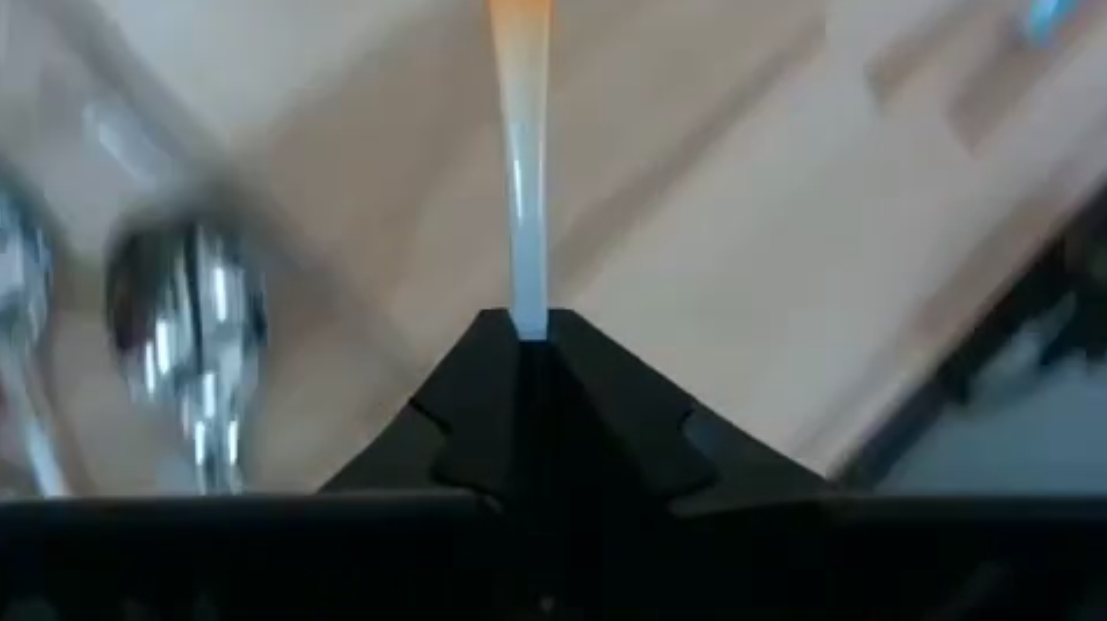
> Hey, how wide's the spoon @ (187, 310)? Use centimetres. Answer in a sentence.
The real-world width of the spoon @ (187, 310) is close to 4.2 cm.
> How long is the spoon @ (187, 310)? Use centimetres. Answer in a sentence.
The overall length of the spoon @ (187, 310) works out to 6.7 cm.
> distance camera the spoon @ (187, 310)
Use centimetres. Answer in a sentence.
The distance between the lens and the spoon @ (187, 310) is 23.0 cm.
